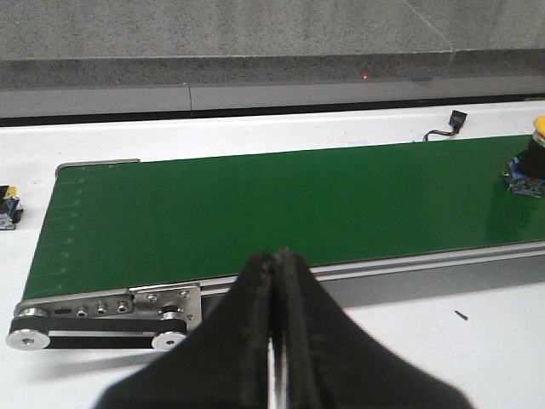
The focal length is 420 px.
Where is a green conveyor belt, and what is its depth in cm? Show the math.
Position in the image: (128, 225)
Edge pixels: (41, 234), (503, 182)
Span in pixels = √((503 − 41)² + (234 − 182)²) = 465 px
Actual span ≈ 43.1 cm
Depth = focal length × actual span / span in pixels = 420 × 43.1 / 465 = 38.9 cm
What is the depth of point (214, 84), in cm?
56.7
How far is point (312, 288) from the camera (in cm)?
8.8
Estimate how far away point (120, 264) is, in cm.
32.9
